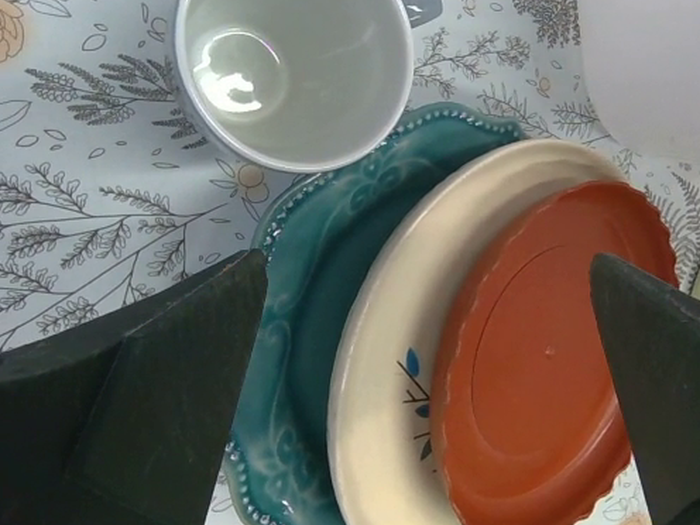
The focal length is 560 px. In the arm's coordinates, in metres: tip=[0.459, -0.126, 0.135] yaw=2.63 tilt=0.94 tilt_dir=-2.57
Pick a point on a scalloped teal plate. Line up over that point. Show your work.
Scalloped teal plate: pixel (325, 229)
Spot straight below the gripper: (329, 233)
Gap right in the picture ≈ -0.001 m
Gap up in the picture ≈ 0.002 m
Picture right, in the arm's axes = (cos(yaw), sin(yaw)) = (cos(2.63), sin(2.63)) = (-0.872, 0.490)
Picture up, in the arm's axes = (-sin(yaw), cos(yaw)) = (-0.490, -0.872)
Move = gap right × picture right + gap up × picture up = -0.001 × (-0.872, 0.490) + 0.002 × (-0.490, -0.872) = (0.000, -0.002) m
Target = tip + move = (0.459, -0.126) + (0.000, -0.002) = (0.459, -0.128) m
Length of the move = √(0.000² + (-0.002)²) = 0.002 m
Already lined up (within 0.02 m)? 0.002 < 0.02, so yes
